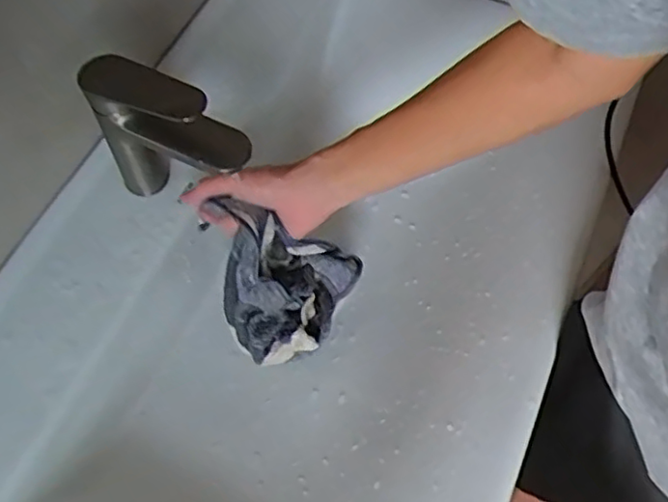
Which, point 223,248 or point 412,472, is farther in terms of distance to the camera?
point 223,248

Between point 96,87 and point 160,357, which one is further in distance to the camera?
point 160,357

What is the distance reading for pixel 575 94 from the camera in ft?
1.50

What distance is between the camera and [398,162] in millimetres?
541

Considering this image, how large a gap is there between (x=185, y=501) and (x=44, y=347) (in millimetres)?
200

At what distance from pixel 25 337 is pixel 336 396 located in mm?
308

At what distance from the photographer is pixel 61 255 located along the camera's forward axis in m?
0.62

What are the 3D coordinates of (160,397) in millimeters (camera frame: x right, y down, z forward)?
(-184, 155, 681)

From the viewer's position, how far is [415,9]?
2.511 feet

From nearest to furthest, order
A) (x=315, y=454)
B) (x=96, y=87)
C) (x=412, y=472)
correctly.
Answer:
(x=96, y=87) < (x=412, y=472) < (x=315, y=454)

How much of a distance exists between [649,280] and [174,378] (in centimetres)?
47.6

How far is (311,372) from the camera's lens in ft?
2.31

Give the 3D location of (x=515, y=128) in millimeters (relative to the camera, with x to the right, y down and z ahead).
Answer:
(139, -93, 489)

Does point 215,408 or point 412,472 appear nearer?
point 412,472

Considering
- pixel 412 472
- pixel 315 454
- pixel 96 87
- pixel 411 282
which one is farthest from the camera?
pixel 411 282

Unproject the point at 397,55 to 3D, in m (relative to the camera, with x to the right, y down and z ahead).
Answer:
(0.078, -0.241, 0.791)

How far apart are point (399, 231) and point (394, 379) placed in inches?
7.88

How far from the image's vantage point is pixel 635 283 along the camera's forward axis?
1.509ft

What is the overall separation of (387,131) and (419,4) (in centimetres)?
30.1

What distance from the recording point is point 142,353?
67.9 centimetres

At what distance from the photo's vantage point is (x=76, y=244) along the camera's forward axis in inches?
24.70

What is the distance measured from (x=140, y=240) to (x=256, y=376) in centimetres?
19.5

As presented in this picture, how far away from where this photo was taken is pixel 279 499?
0.62 m
